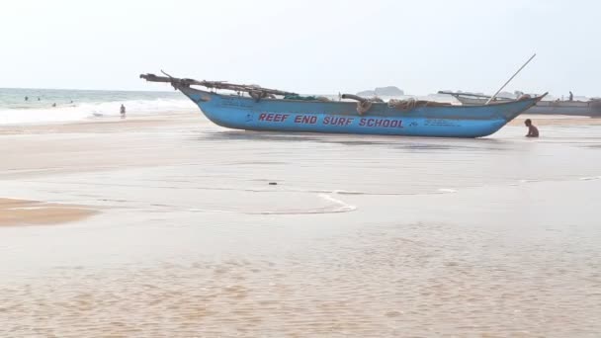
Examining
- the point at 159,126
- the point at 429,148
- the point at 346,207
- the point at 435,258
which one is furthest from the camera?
the point at 159,126

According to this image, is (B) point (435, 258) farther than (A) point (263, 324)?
Yes

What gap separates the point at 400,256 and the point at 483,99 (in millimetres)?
42975

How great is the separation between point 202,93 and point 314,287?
2224cm

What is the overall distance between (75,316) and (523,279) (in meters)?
2.71

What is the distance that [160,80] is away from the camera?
86.8ft

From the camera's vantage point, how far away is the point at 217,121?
26.9 meters

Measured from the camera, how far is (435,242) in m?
6.60

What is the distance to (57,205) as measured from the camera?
8.59 meters

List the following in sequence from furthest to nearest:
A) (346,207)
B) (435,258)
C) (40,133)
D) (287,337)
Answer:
(40,133) → (346,207) → (435,258) → (287,337)

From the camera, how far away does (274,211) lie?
27.2 feet

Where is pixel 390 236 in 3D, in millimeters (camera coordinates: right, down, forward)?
(739, 553, 6898)

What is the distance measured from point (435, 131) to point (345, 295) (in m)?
20.9

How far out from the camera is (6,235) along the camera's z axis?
6.70 meters

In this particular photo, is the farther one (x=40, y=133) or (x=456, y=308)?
(x=40, y=133)

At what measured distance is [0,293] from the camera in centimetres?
477

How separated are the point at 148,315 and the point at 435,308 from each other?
1.51m

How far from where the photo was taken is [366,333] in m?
4.07

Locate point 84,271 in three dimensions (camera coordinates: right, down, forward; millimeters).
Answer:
(-1384, 656, 5410)

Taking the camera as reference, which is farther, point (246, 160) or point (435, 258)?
point (246, 160)

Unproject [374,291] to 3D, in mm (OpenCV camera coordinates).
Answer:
(430, 713, 4934)

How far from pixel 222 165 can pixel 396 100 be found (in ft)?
43.2

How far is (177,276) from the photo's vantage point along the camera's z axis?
530 centimetres
